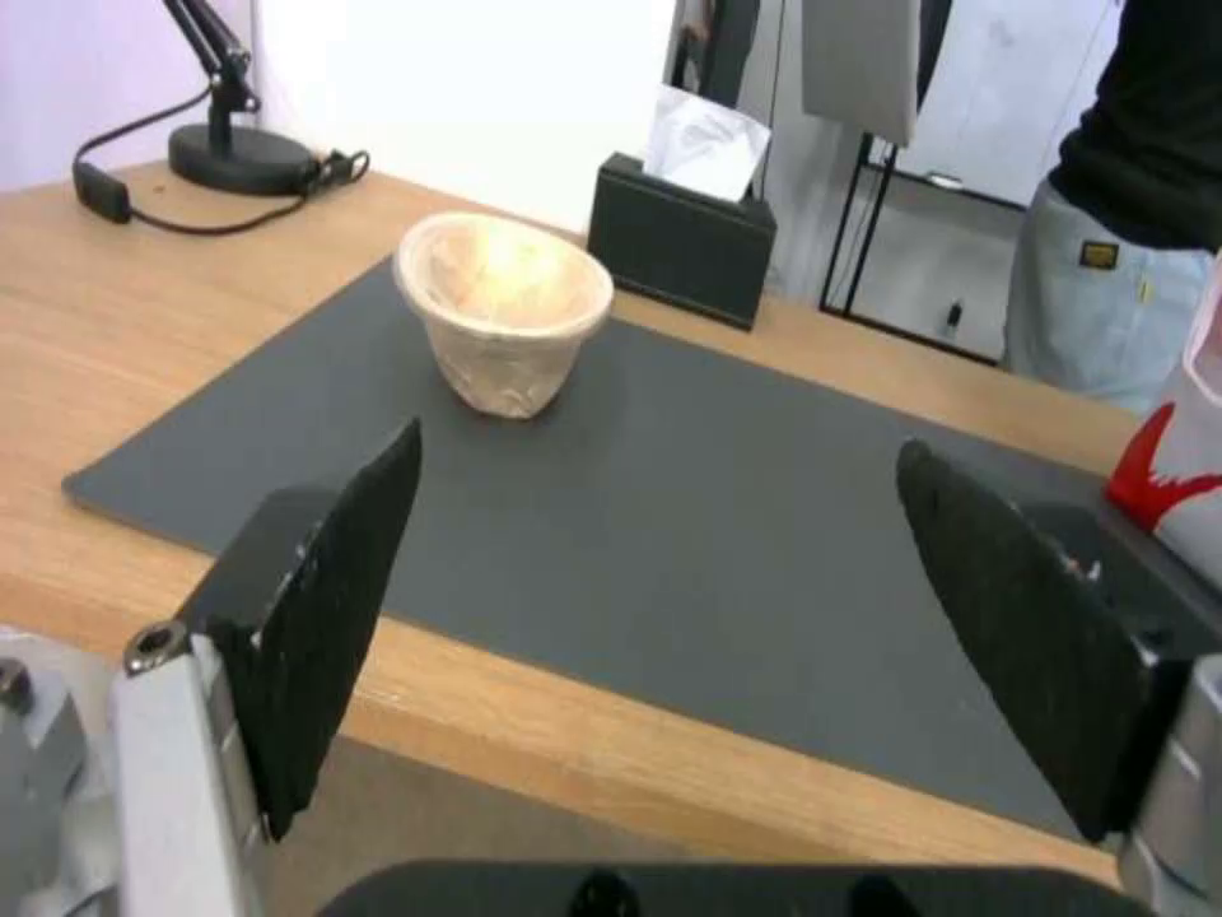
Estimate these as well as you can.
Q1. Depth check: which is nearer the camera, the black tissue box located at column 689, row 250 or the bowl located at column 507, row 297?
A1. the bowl

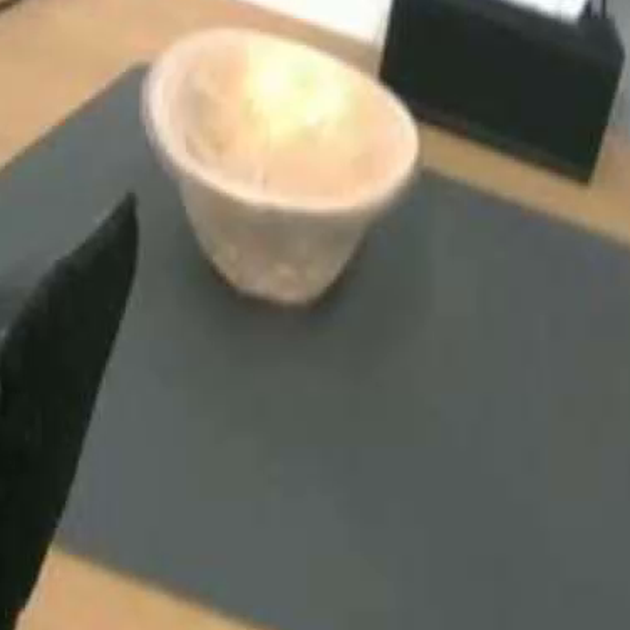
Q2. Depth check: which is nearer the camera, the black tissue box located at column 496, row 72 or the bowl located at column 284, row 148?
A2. the bowl

